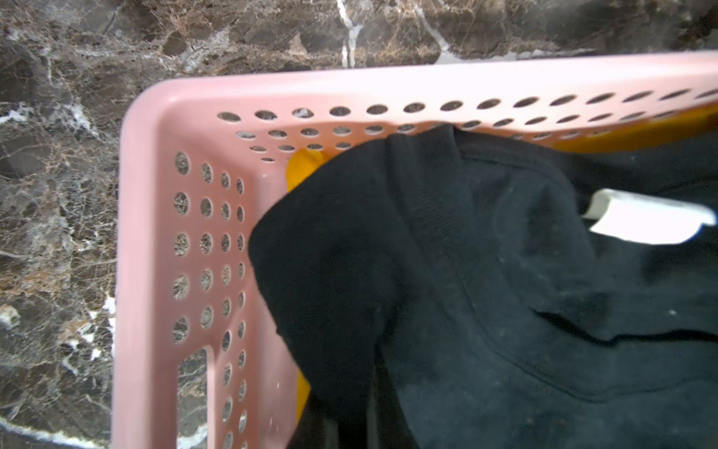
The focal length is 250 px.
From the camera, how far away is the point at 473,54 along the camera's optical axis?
17.3 cm

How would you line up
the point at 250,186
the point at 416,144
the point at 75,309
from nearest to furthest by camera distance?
the point at 416,144 → the point at 250,186 → the point at 75,309

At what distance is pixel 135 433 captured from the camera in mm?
73

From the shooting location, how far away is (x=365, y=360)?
78 mm

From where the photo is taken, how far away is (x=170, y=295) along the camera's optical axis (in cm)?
8.4

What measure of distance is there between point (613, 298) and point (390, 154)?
0.343 feet

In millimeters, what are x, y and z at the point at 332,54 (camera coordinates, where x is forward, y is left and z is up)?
(173, 15, 106)

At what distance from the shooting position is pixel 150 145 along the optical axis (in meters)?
0.081

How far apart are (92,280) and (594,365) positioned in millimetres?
275

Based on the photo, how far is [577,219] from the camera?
0.097 meters

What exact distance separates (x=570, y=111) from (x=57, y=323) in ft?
0.994

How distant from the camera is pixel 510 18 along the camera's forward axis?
0.175 m

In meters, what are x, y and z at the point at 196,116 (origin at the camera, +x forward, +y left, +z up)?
(0.089, 0.056, 0.034)

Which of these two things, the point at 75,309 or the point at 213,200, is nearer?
the point at 213,200

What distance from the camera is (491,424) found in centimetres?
10.2

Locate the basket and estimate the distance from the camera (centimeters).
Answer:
[155, 272], 7.9 centimeters

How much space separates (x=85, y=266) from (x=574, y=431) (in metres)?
0.280

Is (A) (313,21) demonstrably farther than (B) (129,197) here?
Yes
